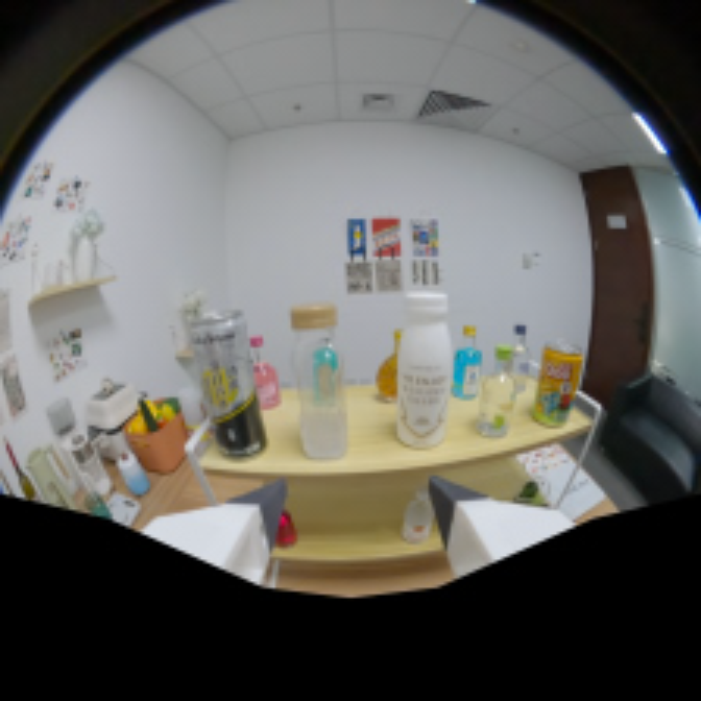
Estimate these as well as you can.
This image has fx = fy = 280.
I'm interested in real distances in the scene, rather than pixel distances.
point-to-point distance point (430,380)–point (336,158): 7.0 feet
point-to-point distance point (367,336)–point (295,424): 5.9 feet
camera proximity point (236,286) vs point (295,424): point (295,424)
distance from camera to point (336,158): 5.6 feet
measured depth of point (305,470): 0.8 feet
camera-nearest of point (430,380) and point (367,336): point (430,380)
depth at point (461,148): 5.5 feet
